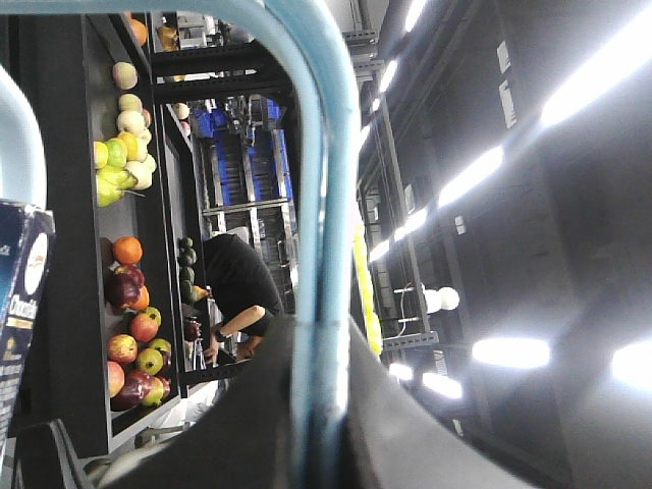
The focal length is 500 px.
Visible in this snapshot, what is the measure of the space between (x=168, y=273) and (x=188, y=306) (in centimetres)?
61.8

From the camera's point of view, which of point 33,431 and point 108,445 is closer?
point 33,431

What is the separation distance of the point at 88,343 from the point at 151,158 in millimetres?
814

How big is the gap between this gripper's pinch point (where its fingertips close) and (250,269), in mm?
2663

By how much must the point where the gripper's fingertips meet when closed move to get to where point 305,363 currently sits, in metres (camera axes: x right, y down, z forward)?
(-0.002, -0.004, -0.029)

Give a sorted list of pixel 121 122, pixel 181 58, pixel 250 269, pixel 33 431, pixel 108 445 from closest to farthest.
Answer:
pixel 33 431
pixel 108 445
pixel 121 122
pixel 181 58
pixel 250 269

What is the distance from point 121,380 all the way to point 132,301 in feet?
0.65

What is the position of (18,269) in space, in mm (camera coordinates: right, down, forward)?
(-111, 18, 191)

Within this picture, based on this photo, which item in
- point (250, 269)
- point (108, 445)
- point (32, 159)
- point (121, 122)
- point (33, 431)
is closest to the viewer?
point (32, 159)

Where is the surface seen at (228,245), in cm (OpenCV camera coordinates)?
(-46.5, 12.7, 275.0)

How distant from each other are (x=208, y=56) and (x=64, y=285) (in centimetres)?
119.3

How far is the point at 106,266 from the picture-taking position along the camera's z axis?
1280 mm

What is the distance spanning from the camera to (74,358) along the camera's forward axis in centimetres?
98.1

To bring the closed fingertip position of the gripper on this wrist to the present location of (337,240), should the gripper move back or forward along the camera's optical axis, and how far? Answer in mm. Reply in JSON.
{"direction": "back", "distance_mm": 35}

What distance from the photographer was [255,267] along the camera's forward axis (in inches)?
109.23

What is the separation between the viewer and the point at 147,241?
168.8 centimetres

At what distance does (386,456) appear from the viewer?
6.2cm

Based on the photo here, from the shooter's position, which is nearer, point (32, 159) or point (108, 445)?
point (32, 159)

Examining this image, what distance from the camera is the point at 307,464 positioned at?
88 millimetres

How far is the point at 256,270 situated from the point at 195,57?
1.24m

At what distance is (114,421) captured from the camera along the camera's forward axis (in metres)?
1.17

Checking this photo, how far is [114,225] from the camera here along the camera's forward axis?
1396 mm

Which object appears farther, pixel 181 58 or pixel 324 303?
pixel 181 58

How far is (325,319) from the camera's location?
0.10 metres

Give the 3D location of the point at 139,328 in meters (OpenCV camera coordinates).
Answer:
(-0.464, 0.284, 1.346)

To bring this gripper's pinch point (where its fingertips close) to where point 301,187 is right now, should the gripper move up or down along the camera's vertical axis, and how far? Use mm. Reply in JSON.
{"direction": "up", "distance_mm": 36}

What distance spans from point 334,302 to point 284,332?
1.2 centimetres
